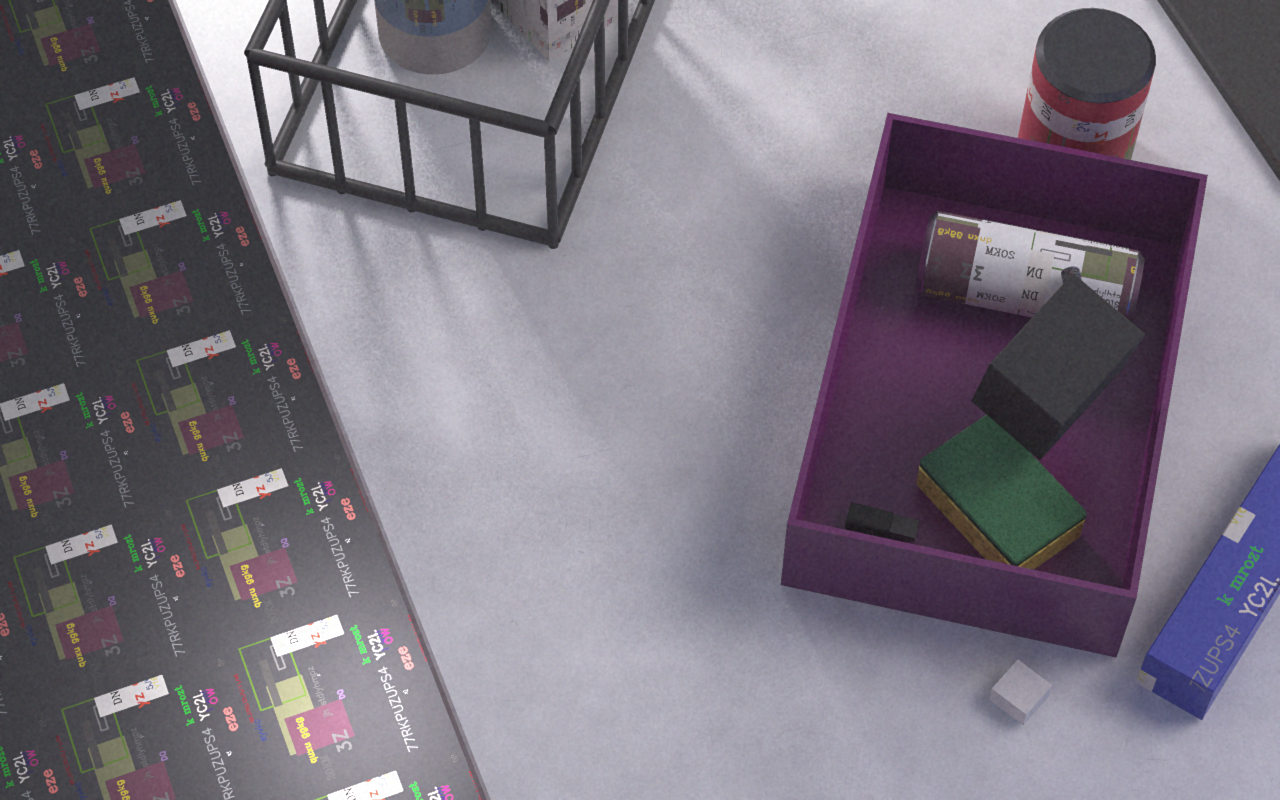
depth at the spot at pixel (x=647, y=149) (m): 1.8
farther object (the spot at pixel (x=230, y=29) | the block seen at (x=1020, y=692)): spot at pixel (x=230, y=29)
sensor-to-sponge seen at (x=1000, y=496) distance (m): 1.7
